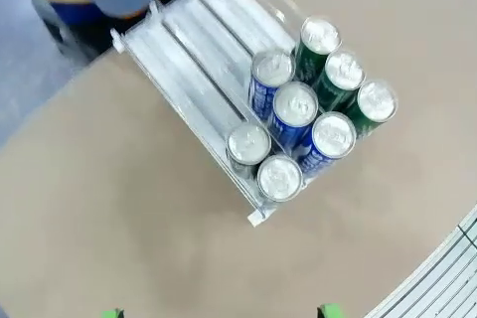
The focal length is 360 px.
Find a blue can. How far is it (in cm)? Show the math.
Pixel: (330, 140)
Edge pixels: (314, 125), (335, 160)
Apparent span = sqrt((335 - 314)**2 + (160 - 125)**2) = 41 px
Physical span ~ 4.6 cm
Depth = focal length * physical span / apparent span = 360 * 4.6 / 41 = 40.4 cm
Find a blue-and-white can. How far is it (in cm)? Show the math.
Pixel: (294, 99)
Edge pixels: (273, 102), (308, 125)
Apparent span = sqrt((308 - 273)**2 + (125 - 102)**2) = 42 px
Physical span ~ 4.7 cm
Depth = focal length * physical span / apparent span = 360 * 4.7 / 42 = 40.3 cm
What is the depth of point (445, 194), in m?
0.52
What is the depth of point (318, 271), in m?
0.52
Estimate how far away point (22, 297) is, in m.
0.53
